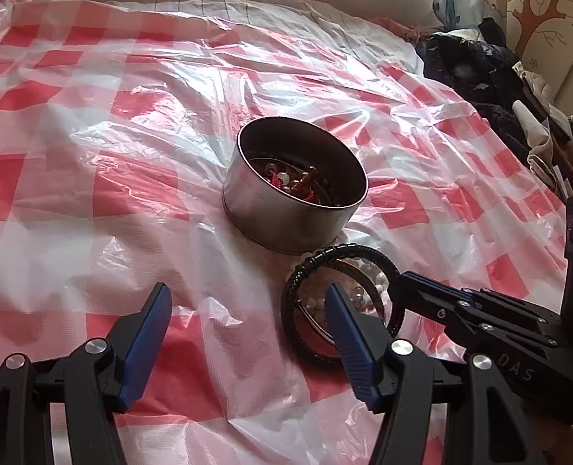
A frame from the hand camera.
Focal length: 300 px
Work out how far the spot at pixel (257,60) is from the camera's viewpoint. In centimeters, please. Somewhere near 37.3 centimeters.
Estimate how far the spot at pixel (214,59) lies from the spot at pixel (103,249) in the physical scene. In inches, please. Around 12.4 inches, point to point.
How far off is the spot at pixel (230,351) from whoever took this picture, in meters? 0.135 meters or so.
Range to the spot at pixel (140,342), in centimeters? 8.0 centimeters or so.
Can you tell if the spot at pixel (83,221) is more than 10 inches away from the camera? No.
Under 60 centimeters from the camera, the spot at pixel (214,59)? Yes.
